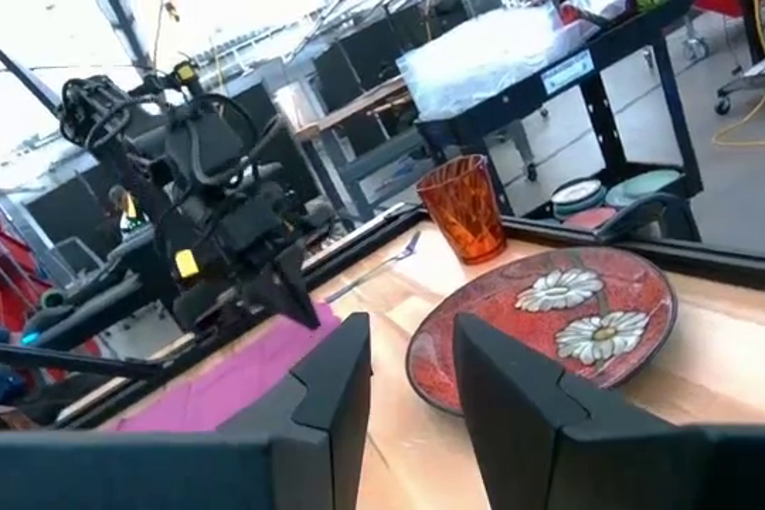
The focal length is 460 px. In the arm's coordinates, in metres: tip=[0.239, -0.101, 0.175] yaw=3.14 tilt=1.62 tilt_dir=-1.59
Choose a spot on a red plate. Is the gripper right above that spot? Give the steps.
Red plate: at (580, 299)
Going straight down, the gripper lands: below the picture
Offset right in the picture ~ 0.104 m
Offset up in the picture ~ 0.264 m
Picture right, in the arm's axes = (cos(yaw), sin(yaw)) = (cos(3.14), sin(3.14)) = (-1.000, 0.002)
Picture up, in the arm's axes = (-sin(yaw), cos(yaw)) = (-0.002, -1.000)
Move = offset right * picture right + offset up * picture up = 0.104 * (-1.000, 0.002) + 0.264 * (-0.002, -1.000) = (-0.105, -0.264) m
Target = tip + move = (0.239, -0.101) + (-0.105, -0.264) = (0.134, -0.365) m
Length of the move = sqrt((-0.105)**2 + (-0.264)**2) = 0.284 m
Lined up (within 0.02 m)? 0.284 >= 0.02, so no
